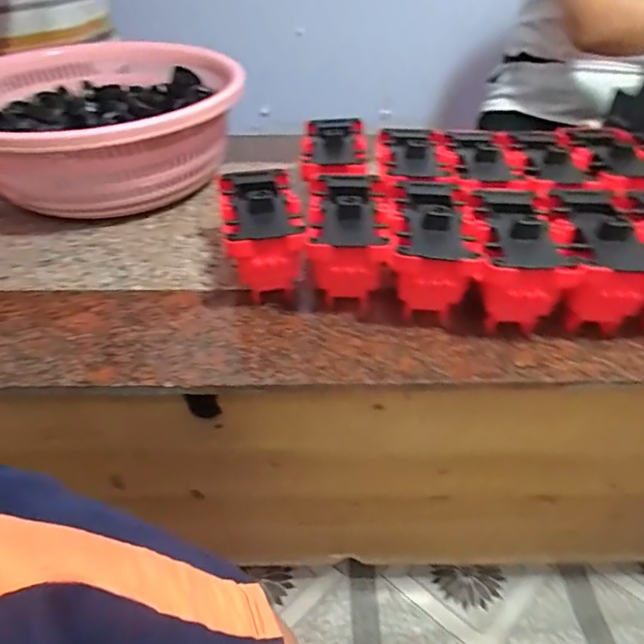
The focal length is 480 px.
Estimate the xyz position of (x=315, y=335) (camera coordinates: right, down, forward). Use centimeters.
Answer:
(-0.6, 1.3, 47.0)

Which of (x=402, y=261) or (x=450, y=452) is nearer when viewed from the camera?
(x=402, y=261)

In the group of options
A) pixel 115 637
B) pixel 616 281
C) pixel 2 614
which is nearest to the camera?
pixel 2 614

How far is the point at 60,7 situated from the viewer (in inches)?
30.89

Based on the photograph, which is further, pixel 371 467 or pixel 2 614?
pixel 371 467

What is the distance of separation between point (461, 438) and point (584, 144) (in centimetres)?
40.6

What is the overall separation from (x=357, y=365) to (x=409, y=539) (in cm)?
47.9

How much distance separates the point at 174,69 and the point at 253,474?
0.637 m

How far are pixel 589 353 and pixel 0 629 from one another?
476 millimetres

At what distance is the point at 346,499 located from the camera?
0.701m

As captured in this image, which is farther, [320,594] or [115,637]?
[320,594]

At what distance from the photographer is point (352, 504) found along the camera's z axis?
710 millimetres

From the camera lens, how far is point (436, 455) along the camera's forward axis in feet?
2.044

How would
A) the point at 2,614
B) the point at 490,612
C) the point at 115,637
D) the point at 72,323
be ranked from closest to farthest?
the point at 2,614
the point at 115,637
the point at 72,323
the point at 490,612

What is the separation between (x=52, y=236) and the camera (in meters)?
0.603

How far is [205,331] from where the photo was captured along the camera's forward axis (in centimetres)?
47.7

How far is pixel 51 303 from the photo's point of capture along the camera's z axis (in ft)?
1.666

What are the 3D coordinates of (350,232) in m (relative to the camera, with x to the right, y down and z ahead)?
(0.028, -0.086, 0.463)

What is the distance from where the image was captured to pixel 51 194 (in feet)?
1.840

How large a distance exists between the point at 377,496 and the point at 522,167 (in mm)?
483

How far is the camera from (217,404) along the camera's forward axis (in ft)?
1.815

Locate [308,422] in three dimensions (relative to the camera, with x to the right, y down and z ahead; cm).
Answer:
(-1.6, 12.3, 58.1)

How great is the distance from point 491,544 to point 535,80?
37.09 inches
